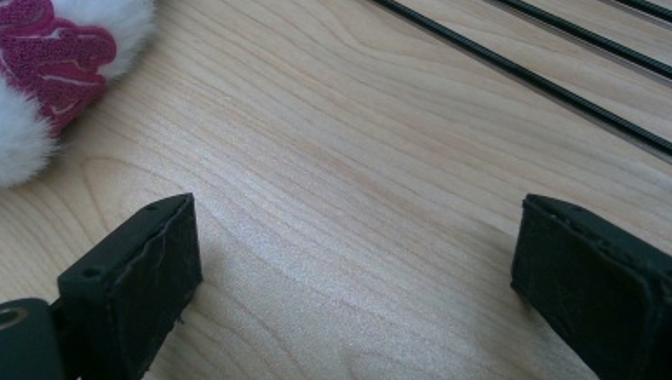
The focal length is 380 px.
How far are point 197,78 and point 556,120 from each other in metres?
0.122

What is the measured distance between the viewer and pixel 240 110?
125 mm

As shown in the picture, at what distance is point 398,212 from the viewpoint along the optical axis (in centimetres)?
10.8

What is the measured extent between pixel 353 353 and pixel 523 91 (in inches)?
4.05

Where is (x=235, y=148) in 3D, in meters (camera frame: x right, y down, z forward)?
(-0.032, -0.013, 0.118)

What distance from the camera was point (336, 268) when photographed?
0.100 meters

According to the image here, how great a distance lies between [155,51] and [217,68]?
2.6 cm

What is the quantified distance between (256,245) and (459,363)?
59mm

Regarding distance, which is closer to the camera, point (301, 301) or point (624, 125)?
point (301, 301)

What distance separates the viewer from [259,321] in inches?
3.67

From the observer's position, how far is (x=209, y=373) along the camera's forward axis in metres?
0.087

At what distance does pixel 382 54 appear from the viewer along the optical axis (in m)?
0.138

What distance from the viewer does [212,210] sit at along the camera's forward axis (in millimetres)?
107

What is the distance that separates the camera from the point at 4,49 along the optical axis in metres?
0.096

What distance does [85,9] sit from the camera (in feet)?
0.365

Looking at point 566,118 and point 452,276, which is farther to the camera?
point 566,118

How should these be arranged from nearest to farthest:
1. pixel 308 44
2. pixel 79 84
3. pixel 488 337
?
pixel 488 337 → pixel 79 84 → pixel 308 44

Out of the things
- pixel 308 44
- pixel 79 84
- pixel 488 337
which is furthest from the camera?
pixel 308 44

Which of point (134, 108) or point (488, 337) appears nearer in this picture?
point (488, 337)

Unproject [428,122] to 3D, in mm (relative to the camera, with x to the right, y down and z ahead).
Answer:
(30, -22, 124)

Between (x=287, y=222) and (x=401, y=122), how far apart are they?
50mm

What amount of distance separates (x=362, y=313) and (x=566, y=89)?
0.105 m

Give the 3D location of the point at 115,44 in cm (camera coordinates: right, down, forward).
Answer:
(-7.3, -4.9, 12.2)
